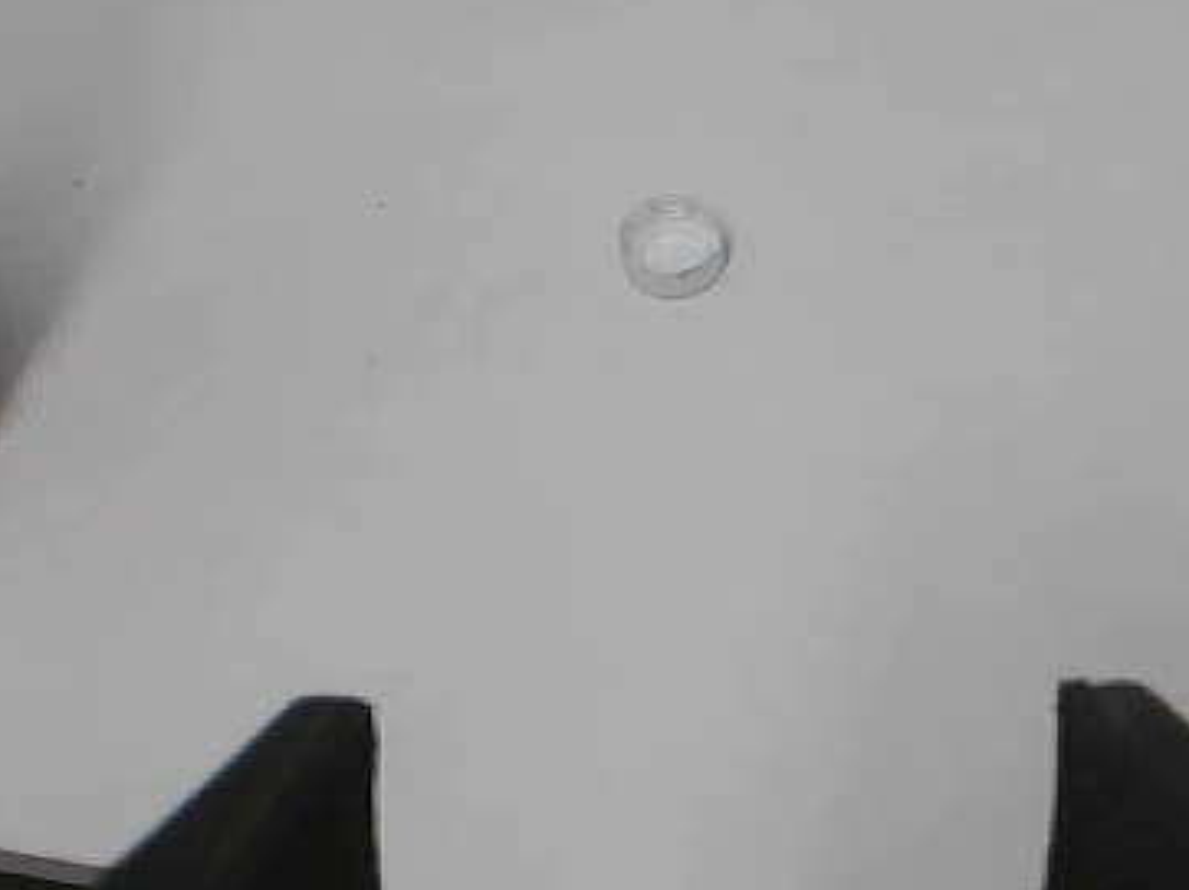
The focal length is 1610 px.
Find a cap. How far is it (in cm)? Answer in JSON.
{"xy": [671, 244], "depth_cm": 47.0}
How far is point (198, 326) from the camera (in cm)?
46.0
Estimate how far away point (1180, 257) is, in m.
0.461
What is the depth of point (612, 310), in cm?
45.8
